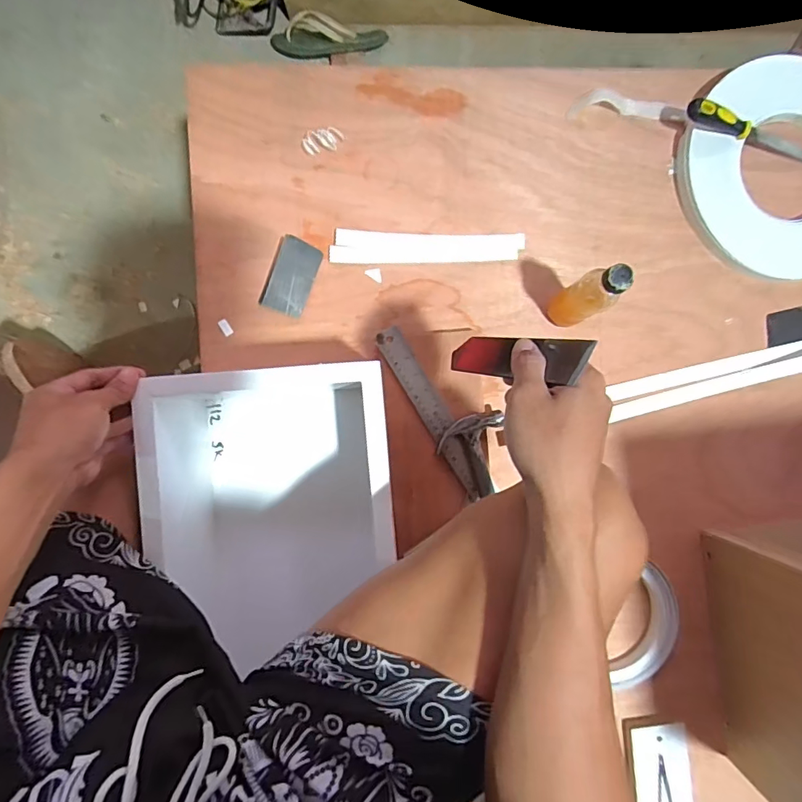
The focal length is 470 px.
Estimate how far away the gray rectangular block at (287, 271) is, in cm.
64.1
